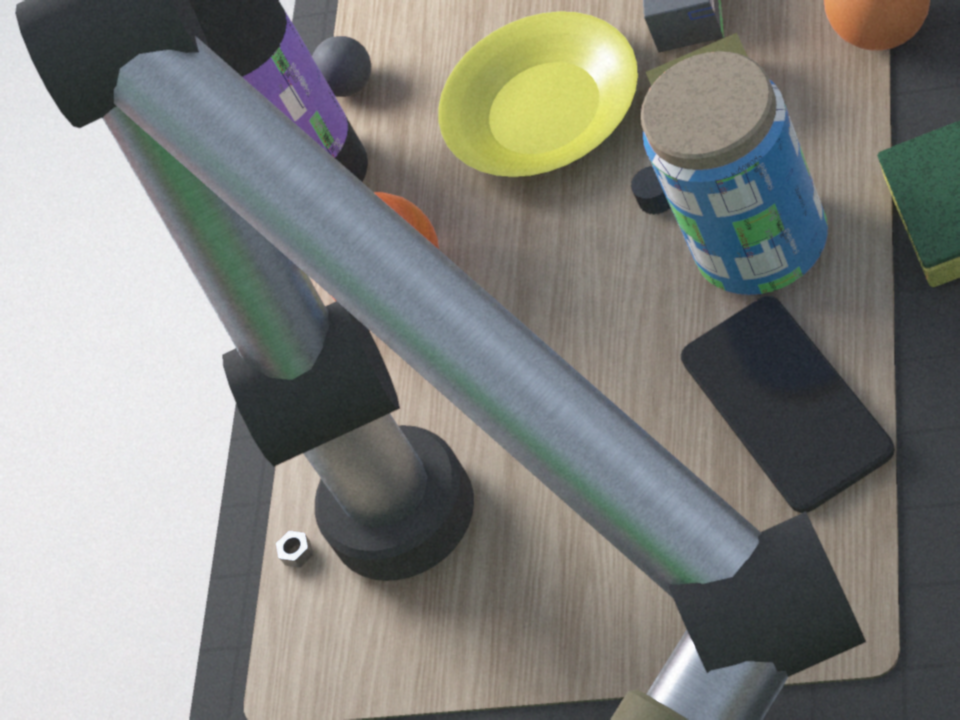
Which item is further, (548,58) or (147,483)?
(147,483)

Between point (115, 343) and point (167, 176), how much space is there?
1385 millimetres

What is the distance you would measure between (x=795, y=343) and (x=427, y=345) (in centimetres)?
34.5

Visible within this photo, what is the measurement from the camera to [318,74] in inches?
68.63

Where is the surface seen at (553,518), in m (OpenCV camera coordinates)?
(0.045, 0.097, 1.604)

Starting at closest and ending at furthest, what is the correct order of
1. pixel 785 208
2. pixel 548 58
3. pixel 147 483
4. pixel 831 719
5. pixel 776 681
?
1. pixel 776 681
2. pixel 831 719
3. pixel 785 208
4. pixel 548 58
5. pixel 147 483

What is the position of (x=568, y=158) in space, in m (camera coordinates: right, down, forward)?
(0.058, -0.133, 1.733)

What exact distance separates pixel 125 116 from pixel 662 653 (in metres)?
0.441

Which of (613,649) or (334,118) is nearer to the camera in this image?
(613,649)

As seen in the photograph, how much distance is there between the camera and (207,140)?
1.356m

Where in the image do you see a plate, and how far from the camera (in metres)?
(537, 94), 1.794 metres

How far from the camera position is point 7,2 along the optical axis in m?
3.131

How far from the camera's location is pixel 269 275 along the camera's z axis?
1451 mm

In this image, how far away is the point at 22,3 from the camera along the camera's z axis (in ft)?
4.535

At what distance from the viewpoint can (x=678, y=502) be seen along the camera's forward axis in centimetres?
132.3

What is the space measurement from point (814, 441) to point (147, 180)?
16.97 inches

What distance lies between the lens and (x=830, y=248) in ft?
5.408

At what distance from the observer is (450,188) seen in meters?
1.778

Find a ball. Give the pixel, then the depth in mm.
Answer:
[343, 64], 1823 mm
